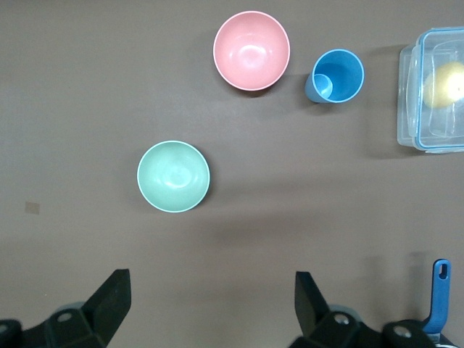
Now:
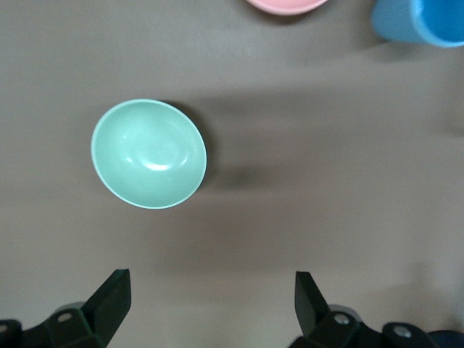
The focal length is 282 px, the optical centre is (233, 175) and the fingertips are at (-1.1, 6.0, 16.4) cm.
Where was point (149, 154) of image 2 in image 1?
[172, 177]
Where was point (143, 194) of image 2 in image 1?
[167, 203]
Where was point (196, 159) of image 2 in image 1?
[202, 179]
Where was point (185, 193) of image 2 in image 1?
[195, 200]
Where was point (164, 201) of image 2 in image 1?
[180, 207]
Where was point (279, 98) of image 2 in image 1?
[255, 140]
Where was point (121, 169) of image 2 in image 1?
[153, 187]
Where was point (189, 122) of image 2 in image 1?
[199, 154]
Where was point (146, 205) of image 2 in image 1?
[168, 210]
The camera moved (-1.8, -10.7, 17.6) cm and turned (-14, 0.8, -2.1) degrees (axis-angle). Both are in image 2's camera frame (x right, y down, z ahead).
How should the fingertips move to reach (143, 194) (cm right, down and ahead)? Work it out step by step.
Match in image 1: (167, 203)
Lens distortion: small
Corrected for the turn = (167, 203) rotated by (14, -0.8, 2.1) degrees = (163, 131)
Shift in y = 131 - 194 = -63 px
Pixels from centre = 131 - 175 = -44 px
Depth = (focal length × move down - pixels from centre × move ahead) / shift = (282 × (-10.7) - (-44) × 17.6) / (-63) = (-3017.4 - (-774.4)) / (-63) = -2243 / (-63) = 35.6 cm
Right of the camera = (x - centre x) × depth / focal length = (143 - 233) × 35.6 / 282 = -11.4 cm
Down from the camera = (y - centre y) × depth / focal length = (194 - 175) × 35.6 / 282 = 2.4 cm
Offset = (right, down, depth) - fingertips = (-11.4, 2.4, 35.6) - (-1.1, 6.0, 16.4) = (-10.3, -3.6, 19.2) cm
Between the fingers? no
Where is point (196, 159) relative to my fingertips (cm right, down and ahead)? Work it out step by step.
Match in image 1: (202, 179)
Lens distortion: small
Corrected for the turn = (202, 179) rotated by (14, -0.8, 2.1) degrees = (198, 108)
Shift in y = 108 - 159 = -51 px
Pixels from centre = 108 - 175 = -67 px
Depth = (focal length × move down - pixels from centre × move ahead) / shift = (282 × (-10.7) - (-67) × 17.6) / (-51) = (-3017.4 - (-1179.2)) / (-51) = -1838.2 / (-51) = 36.0 cm
Right of the camera = (x - centre x) × depth / focal length = (196 - 233) × 36.0 / 282 = -4.7 cm
Down from the camera = (y - centre y) × depth / focal length = (159 - 175) × 36.0 / 282 = -2.0 cm
Offset = (right, down, depth) - fingertips = (-4.7, -2.0, 36.0) - (-1.1, 6.0, 16.4) = (-3.6, -8.0, 19.6) cm
Between the fingers? no
